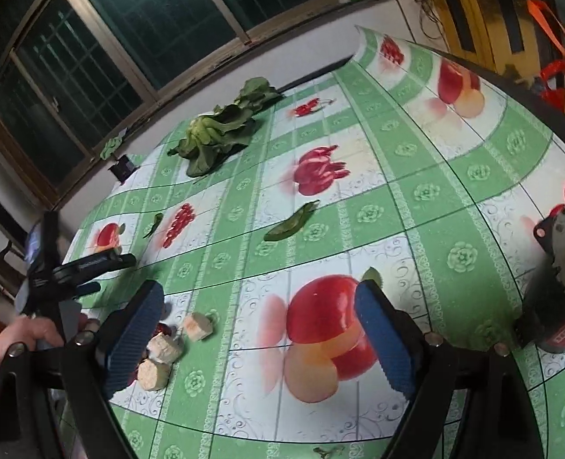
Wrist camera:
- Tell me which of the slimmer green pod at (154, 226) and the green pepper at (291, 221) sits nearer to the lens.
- The green pepper.
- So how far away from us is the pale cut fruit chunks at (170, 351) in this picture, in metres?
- Approximately 0.190 metres.
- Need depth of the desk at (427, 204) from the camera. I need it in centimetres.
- Approximately 18.5 centimetres.
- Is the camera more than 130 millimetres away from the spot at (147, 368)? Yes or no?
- Yes.
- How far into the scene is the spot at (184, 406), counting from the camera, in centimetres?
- Approximately 16.3 centimetres.
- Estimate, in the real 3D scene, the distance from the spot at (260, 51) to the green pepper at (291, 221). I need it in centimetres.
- Approximately 112.8 centimetres.
